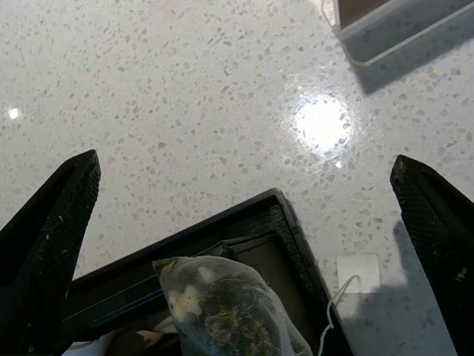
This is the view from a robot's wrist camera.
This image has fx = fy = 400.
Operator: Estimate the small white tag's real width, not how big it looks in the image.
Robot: 2.0 centimetres
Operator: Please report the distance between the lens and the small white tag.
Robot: 20.3 centimetres
